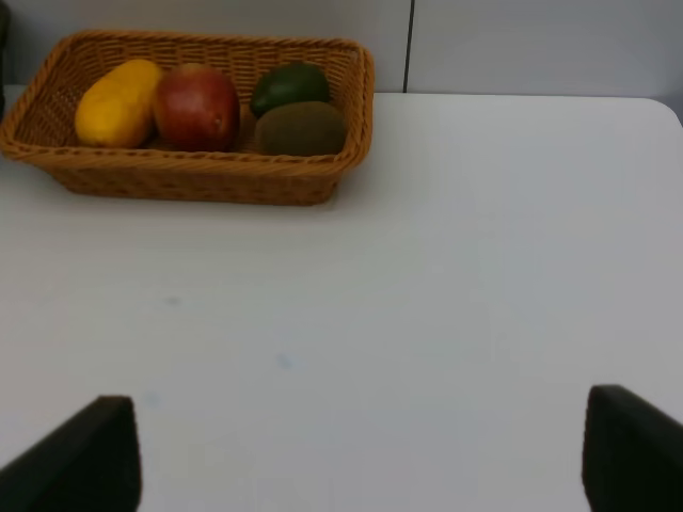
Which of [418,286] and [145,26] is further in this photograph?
[145,26]

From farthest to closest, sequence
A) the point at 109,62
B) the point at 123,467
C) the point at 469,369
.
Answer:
1. the point at 109,62
2. the point at 469,369
3. the point at 123,467

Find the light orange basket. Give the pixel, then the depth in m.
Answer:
(192, 176), 0.514 m

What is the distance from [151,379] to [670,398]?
342 mm

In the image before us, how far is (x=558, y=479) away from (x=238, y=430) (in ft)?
0.64

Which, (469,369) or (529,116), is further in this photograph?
(529,116)

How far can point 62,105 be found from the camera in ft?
1.93

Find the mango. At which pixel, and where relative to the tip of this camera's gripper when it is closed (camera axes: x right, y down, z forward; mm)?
(116, 104), offset (-193, -163, 430)

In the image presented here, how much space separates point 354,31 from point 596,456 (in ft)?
1.89

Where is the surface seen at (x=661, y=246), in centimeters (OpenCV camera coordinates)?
(25.8, -1.1, 52.1)

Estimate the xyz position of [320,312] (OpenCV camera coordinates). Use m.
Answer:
(-0.014, 0.038, 0.472)

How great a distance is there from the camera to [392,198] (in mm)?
561

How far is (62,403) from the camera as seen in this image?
419mm

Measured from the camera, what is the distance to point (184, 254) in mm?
513

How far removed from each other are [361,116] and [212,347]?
228mm

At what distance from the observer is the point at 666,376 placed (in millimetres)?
435

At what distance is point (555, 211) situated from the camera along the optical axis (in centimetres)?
55.0

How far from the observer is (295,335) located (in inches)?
18.01

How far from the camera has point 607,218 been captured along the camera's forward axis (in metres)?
0.54
